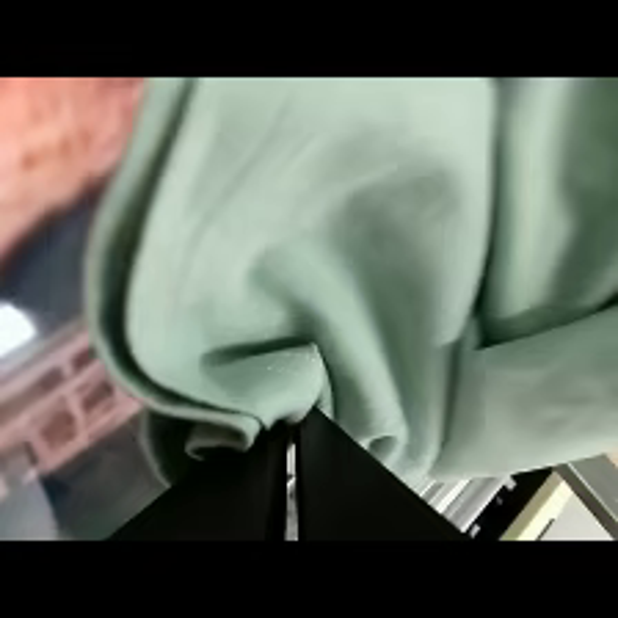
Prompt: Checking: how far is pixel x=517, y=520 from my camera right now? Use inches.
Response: approximately 30.4 in

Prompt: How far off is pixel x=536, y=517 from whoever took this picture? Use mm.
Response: approximately 779 mm

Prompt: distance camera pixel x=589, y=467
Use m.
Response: approximately 0.439 m

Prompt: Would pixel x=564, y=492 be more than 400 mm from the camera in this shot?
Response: yes

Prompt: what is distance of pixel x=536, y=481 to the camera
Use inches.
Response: approximately 31.7 in

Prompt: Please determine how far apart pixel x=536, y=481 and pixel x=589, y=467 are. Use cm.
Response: approximately 39.4 cm

